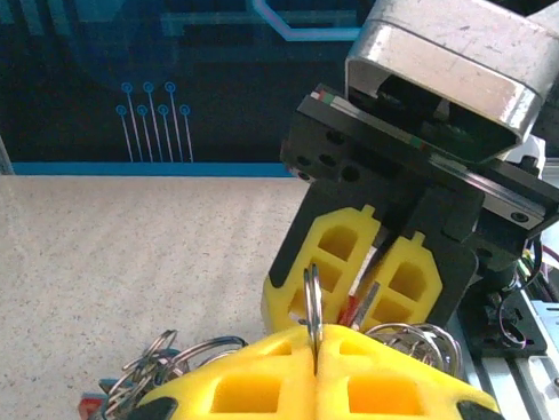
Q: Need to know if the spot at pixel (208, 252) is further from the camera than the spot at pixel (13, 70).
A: No.
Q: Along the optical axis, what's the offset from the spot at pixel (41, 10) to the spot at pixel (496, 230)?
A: About -529mm.
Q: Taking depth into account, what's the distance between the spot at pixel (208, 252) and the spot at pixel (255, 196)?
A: About 141mm.
